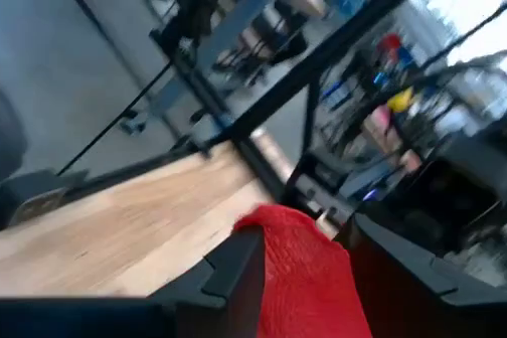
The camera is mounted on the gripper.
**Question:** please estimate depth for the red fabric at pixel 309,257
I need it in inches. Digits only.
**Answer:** 4.6

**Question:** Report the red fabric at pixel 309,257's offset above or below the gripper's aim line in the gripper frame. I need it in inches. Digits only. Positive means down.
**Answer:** 0.5

